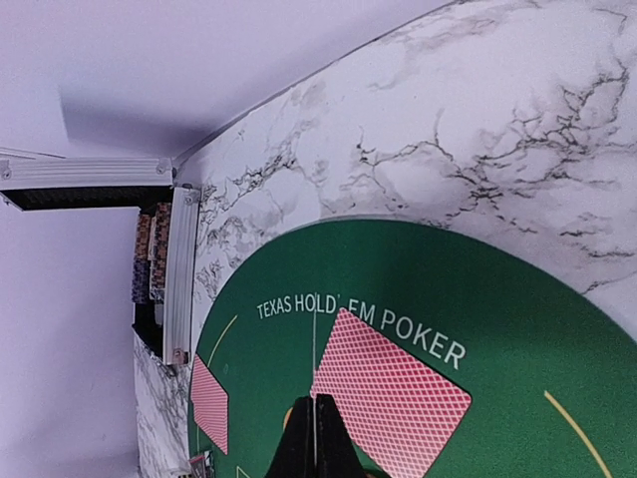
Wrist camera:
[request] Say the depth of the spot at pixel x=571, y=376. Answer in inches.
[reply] 3.7 in
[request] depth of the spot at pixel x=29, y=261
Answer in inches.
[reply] 21.3 in
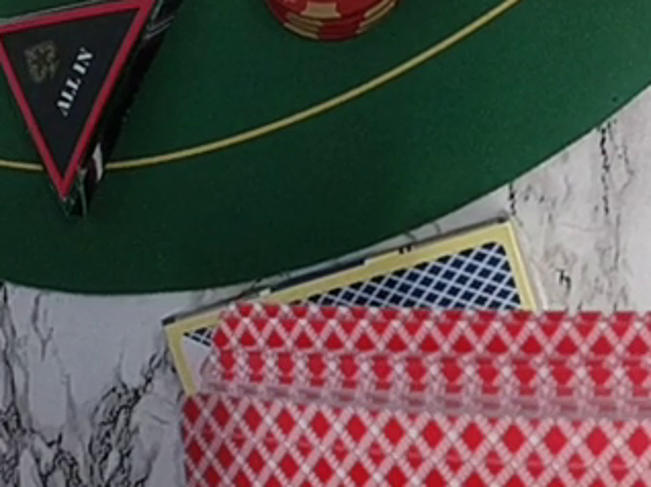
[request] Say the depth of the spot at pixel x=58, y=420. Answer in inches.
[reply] 8.3 in
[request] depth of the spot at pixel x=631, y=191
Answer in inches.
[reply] 6.2 in
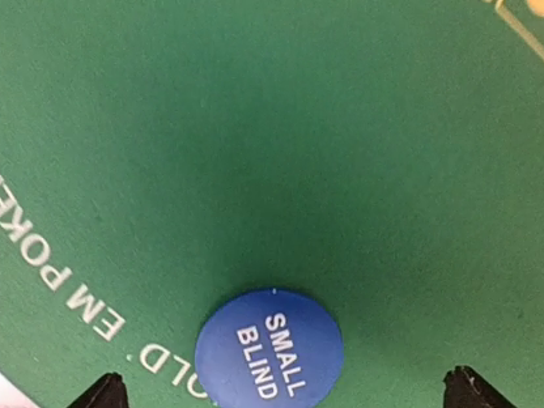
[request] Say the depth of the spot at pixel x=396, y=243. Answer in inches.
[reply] 5.7 in
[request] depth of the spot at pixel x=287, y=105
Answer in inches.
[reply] 5.3 in
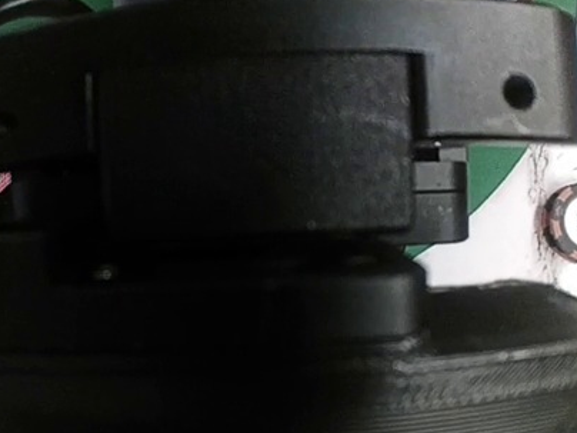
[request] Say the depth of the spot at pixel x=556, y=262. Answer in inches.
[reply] 8.8 in
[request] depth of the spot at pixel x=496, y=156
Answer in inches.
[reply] 9.1 in
